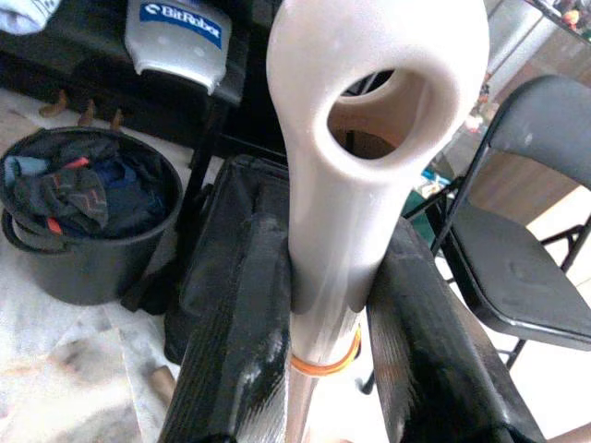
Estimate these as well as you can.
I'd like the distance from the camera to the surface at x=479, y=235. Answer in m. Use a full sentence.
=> Measured from the camera, the surface at x=479, y=235 is 0.88 m away.
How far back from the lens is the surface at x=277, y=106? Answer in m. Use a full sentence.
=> From where the picture was taken, the surface at x=277, y=106 is about 0.06 m away.
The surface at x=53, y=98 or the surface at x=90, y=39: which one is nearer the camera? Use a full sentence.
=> Between the surface at x=53, y=98 and the surface at x=90, y=39, the one that comes first in depth is the surface at x=90, y=39.
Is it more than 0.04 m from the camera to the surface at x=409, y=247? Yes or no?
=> yes
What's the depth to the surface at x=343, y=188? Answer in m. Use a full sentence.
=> The camera is separated from the surface at x=343, y=188 by 0.06 m.
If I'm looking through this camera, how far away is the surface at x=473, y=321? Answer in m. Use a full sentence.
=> The surface at x=473, y=321 has a depth from the camera of 0.06 m.
